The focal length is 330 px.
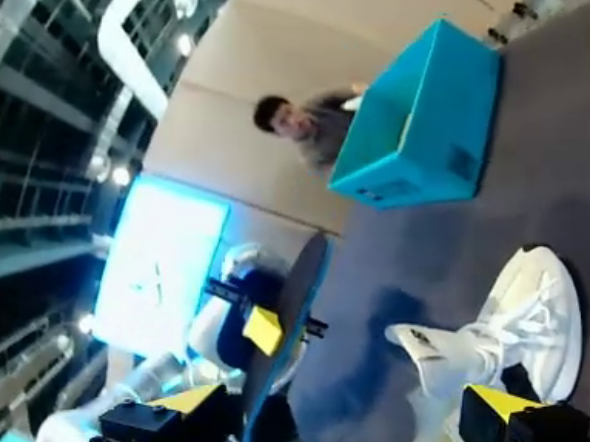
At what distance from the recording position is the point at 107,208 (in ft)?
18.090

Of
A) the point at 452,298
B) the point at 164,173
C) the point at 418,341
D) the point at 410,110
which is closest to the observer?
the point at 418,341

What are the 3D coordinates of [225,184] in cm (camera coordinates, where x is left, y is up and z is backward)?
(44.3, 24.1, -203.4)

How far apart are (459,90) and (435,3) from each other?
6.197 ft

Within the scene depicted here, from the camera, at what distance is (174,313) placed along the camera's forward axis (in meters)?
1.788

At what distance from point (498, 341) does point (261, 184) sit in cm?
192.8

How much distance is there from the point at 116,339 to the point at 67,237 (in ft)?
15.514

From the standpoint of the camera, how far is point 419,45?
539 mm

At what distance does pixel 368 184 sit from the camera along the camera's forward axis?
0.601 meters

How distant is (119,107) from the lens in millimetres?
4946

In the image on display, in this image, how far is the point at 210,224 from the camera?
1888 mm

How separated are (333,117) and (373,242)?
114.2cm

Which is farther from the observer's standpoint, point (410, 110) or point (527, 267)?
point (410, 110)

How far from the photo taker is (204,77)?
6.573ft

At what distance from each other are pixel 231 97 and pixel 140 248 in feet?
3.617

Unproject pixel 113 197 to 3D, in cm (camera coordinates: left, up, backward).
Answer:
(350.2, 55.8, -554.4)

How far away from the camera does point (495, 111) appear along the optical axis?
0.445m

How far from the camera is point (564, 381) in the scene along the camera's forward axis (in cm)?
17.7

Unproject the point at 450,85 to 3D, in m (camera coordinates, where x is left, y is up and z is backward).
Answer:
(-0.230, 0.222, -0.435)

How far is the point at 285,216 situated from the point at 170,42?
518.0 centimetres

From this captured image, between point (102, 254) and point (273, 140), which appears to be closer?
point (273, 140)

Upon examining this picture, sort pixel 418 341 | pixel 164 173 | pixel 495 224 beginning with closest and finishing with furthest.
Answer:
1. pixel 418 341
2. pixel 495 224
3. pixel 164 173

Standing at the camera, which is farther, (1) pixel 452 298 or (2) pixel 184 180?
(2) pixel 184 180
